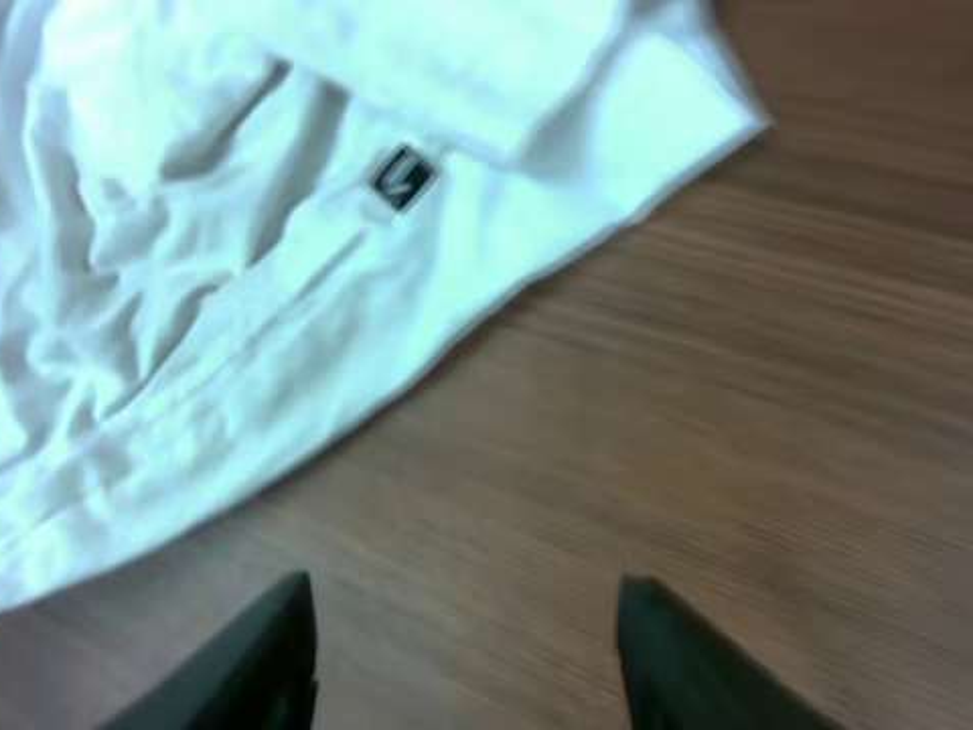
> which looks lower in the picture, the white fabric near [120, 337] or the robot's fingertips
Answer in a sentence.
In the picture, the robot's fingertips appear lower than the white fabric near [120, 337].
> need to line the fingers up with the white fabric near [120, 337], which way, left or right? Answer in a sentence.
To line up with the white fabric near [120, 337], the gripper must shift left.
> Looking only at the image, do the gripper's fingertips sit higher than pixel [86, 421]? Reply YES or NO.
NO.
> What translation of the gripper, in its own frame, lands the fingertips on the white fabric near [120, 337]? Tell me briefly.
Shift 0.142 m left, 0.026 m down and 0.164 m forward.
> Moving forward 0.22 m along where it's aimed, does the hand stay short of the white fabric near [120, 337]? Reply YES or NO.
NO.
